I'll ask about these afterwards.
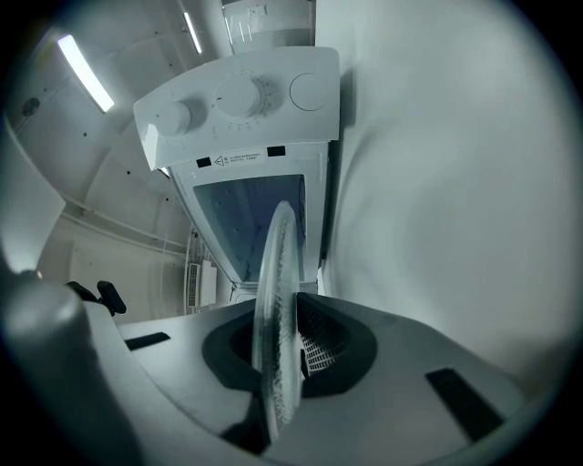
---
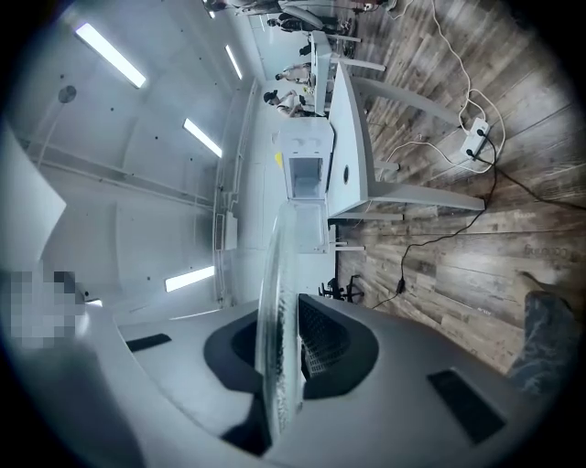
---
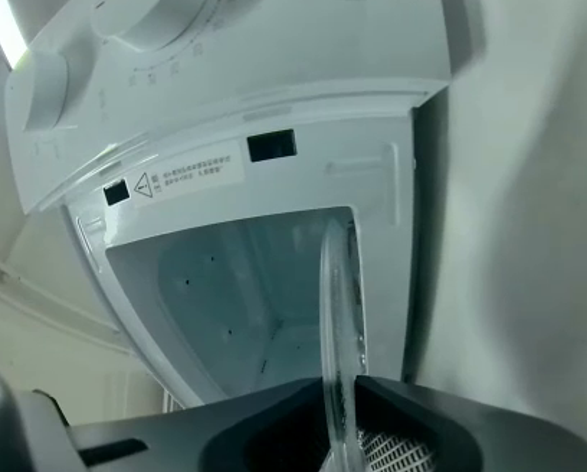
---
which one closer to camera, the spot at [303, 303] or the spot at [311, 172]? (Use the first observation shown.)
The spot at [303, 303]
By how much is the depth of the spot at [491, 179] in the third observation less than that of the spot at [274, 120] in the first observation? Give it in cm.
5.1 centimeters
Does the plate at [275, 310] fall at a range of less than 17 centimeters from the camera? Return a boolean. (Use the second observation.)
True
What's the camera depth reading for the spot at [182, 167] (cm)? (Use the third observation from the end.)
15.9 centimeters
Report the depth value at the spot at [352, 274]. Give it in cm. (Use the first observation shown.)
15.7 centimeters
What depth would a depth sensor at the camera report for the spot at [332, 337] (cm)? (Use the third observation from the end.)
6.9 centimeters
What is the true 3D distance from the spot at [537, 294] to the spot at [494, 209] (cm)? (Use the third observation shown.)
3.4 centimeters
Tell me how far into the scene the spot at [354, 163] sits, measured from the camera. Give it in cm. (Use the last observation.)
9.7 centimeters
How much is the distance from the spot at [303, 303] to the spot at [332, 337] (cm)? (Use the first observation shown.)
3.1 centimeters
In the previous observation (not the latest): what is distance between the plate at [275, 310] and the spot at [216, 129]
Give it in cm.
438.1 centimeters
